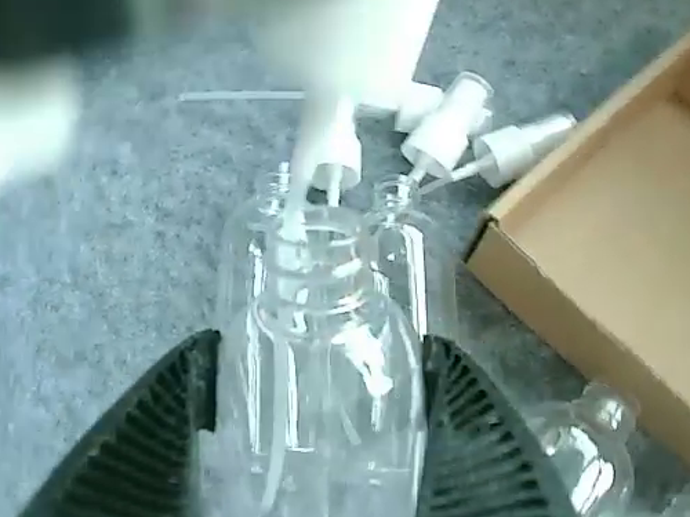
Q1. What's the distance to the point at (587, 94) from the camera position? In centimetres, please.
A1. 29.9 cm

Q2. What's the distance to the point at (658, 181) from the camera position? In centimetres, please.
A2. 27.9 cm

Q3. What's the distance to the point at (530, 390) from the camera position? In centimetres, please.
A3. 23.5 cm

